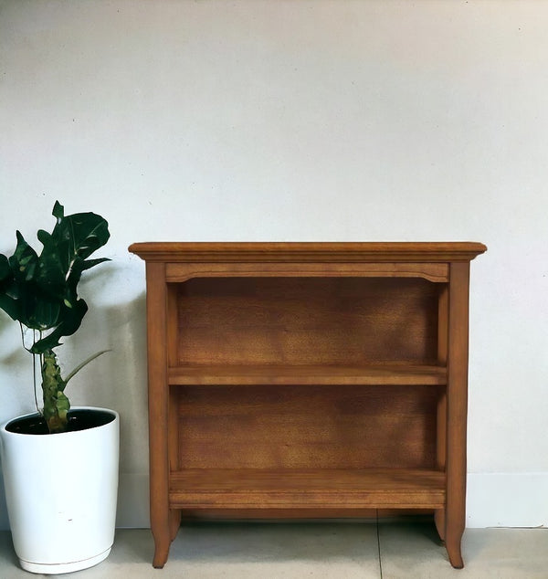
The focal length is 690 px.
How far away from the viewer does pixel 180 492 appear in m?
1.99

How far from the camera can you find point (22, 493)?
1934 mm

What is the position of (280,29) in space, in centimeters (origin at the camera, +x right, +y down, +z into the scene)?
(2, -84, 223)

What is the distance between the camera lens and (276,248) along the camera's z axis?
6.18 feet

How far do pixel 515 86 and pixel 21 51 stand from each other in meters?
1.60

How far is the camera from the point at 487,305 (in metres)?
2.27

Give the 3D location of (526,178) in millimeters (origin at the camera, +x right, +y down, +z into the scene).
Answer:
(820, -360, 2254)

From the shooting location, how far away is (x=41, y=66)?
88.5 inches

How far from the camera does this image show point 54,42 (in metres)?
2.24

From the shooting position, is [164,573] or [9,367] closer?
[164,573]

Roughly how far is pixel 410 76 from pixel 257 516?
60.4 inches

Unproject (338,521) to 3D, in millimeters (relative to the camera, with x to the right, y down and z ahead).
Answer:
(215, 775, 2312)

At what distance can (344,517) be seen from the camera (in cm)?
232

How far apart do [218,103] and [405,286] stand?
844 millimetres

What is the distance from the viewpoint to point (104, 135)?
7.40ft

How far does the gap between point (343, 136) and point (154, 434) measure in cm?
111

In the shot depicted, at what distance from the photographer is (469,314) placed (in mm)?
2277

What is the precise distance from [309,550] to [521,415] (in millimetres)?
825

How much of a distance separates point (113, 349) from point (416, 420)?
1.02 metres
